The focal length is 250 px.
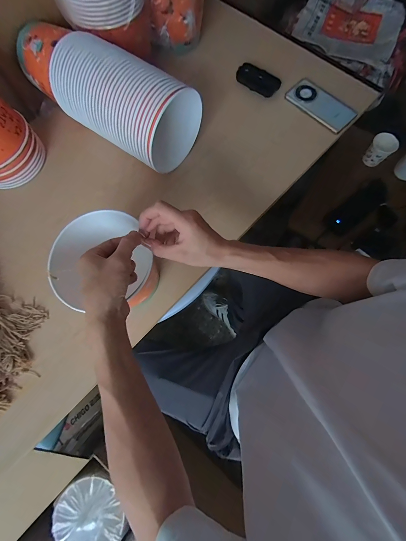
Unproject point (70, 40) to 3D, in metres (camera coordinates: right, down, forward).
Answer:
(-0.246, -0.427, 0.466)

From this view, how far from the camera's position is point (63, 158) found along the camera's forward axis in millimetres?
646

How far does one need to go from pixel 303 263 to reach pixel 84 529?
728 mm

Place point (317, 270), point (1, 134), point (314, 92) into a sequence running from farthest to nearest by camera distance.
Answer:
point (314, 92), point (1, 134), point (317, 270)

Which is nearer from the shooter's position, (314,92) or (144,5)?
(144,5)

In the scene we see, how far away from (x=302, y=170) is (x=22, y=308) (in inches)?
26.35

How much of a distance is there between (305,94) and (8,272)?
2.623ft

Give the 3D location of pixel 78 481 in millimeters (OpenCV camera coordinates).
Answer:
(-298, 503, 599)

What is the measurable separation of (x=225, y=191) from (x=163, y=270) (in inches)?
9.27

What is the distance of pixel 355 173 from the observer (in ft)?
2.48

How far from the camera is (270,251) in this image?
391mm

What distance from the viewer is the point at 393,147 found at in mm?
731

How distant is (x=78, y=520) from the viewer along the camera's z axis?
572mm

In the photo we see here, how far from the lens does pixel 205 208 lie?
0.56 metres

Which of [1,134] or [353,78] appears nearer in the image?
[1,134]

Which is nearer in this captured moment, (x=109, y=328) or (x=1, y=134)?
(x=109, y=328)

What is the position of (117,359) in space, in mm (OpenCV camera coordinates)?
(-99, 102, 289)

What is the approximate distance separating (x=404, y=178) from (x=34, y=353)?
1.07 metres

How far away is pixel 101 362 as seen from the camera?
0.28 metres

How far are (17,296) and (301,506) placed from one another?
57.6 cm

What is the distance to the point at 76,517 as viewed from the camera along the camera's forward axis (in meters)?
0.58

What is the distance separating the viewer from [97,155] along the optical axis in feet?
2.22

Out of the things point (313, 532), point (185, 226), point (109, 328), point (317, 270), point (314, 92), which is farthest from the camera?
point (314, 92)
